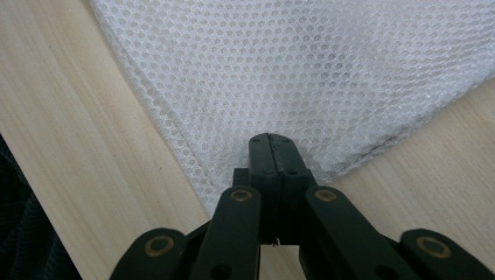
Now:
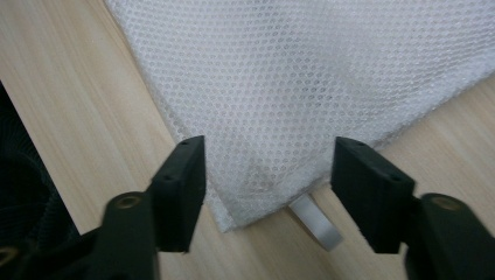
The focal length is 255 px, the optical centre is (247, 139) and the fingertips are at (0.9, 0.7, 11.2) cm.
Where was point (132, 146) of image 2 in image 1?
[122, 140]
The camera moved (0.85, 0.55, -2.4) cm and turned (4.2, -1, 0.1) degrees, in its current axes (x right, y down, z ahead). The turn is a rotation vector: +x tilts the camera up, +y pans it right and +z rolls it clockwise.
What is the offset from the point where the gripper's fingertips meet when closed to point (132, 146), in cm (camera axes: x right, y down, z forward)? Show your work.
Same point in image 1: (122, 140)
Lens distortion: small
Without the rotation = (122, 140) rotated by (-4.2, 1, -0.1) degrees = (127, 159)
Shift in y = 159 - 146 = 13 px
Pixels from centre = 159 - 139 = 20 px
Depth = (focal length * move down - pixels from centre * move ahead) / shift = (255 * 0.55 - 20 * (-2.4)) / 13 = (140.25 - (-48)) / 13 = 188.25 / 13 = 14.5 cm
Right of the camera = (x - centre x) * depth / focal length = (132 - 247) * 14.5 / 255 = -6.5 cm
Down from the camera = (y - centre y) * depth / focal length = (146 - 139) * 14.5 / 255 = 0.4 cm
From the fingertips = (right, down, depth) - fingertips = (-6.5, 0.4, 14.5) - (0.9, 0.7, 11.2) = (-7.4, -0.3, 3.3) cm
Between the fingers? no
